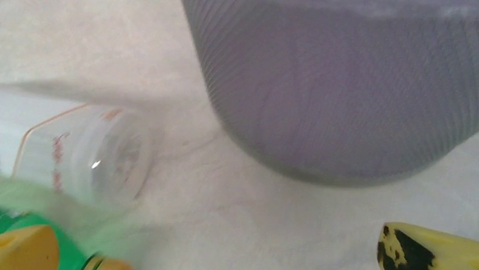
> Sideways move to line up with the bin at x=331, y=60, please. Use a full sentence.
Measured left/right from the fingertips, the bin at x=331, y=60 sits 4.2 cm to the right.
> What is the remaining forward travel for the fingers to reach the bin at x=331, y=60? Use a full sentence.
Counting only the direction the gripper points, the bin at x=331, y=60 is ahead of the jaw tips by 4.8 cm.
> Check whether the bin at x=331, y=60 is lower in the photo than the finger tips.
No.
